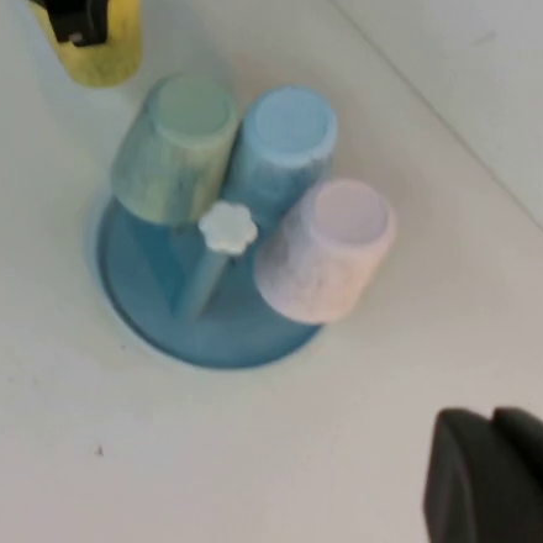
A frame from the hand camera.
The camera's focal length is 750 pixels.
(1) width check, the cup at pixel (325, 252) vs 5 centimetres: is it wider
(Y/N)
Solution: Y
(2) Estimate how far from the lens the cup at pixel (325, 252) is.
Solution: It's about 0.432 metres away.
